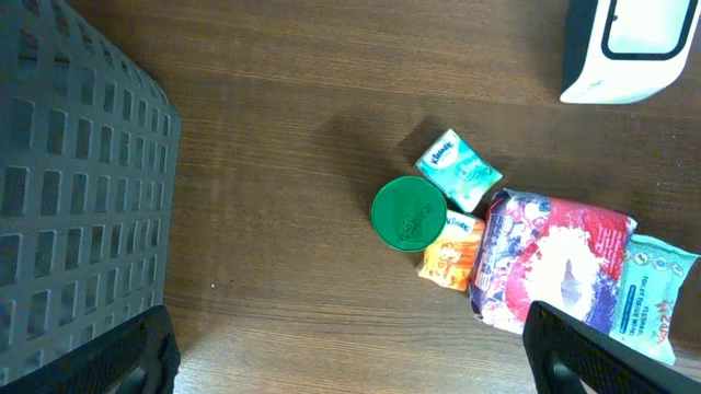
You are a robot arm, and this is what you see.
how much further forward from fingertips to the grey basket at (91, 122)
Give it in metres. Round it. Approx. 0.17 m.
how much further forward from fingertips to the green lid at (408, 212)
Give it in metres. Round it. Approx. 0.20 m.
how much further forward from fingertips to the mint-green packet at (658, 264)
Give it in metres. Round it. Approx. 0.21 m.
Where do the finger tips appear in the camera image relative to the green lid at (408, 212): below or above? The finger tips appear below the green lid at (408, 212) in the camera image.
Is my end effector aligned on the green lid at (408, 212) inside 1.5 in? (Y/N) N
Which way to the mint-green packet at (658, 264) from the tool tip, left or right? Easy: right.
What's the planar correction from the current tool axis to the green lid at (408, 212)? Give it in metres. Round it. It's 0.05 m right and 0.08 m down.
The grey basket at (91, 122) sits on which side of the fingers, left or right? Left, that's it.
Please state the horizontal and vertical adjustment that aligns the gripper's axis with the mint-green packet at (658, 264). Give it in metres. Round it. Move 0.30 m right and 0.14 m down.
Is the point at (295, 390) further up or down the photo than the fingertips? In the photo, the point at (295, 390) appears further down.
